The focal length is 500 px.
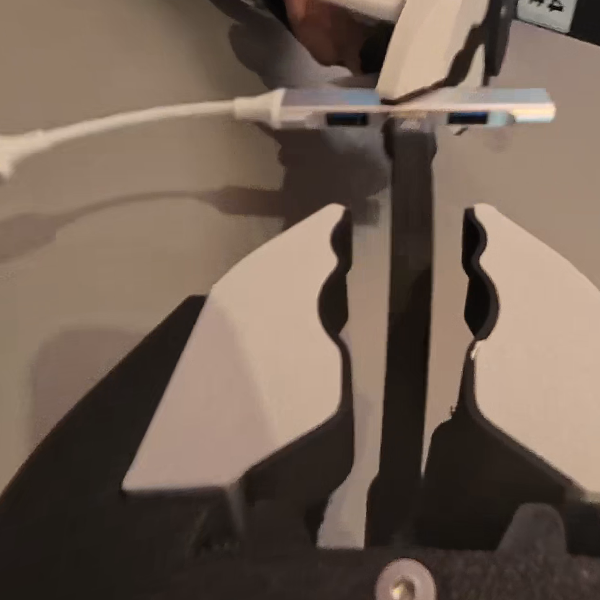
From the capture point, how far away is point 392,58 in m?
0.140

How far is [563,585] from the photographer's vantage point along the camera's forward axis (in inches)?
1.91

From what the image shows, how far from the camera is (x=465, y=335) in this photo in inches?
10.37

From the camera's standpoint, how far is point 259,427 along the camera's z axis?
74 millimetres

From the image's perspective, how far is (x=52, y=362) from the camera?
0.215 m

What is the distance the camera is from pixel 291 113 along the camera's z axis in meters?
0.146
